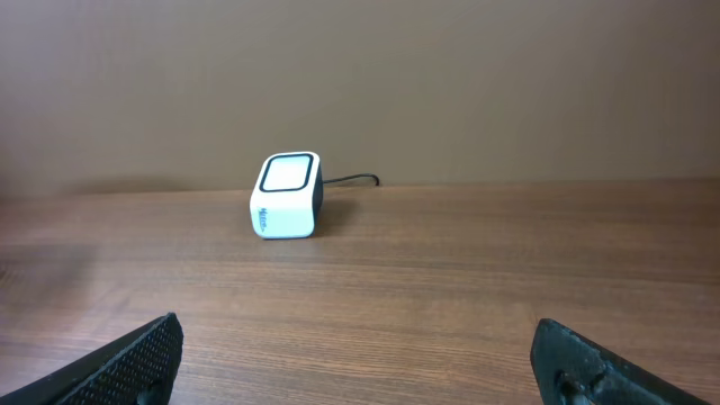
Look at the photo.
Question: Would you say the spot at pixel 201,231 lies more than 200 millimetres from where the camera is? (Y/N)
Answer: Y

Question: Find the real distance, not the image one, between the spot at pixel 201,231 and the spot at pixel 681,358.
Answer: approximately 574 millimetres

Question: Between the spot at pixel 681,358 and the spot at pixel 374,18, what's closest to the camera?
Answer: the spot at pixel 681,358

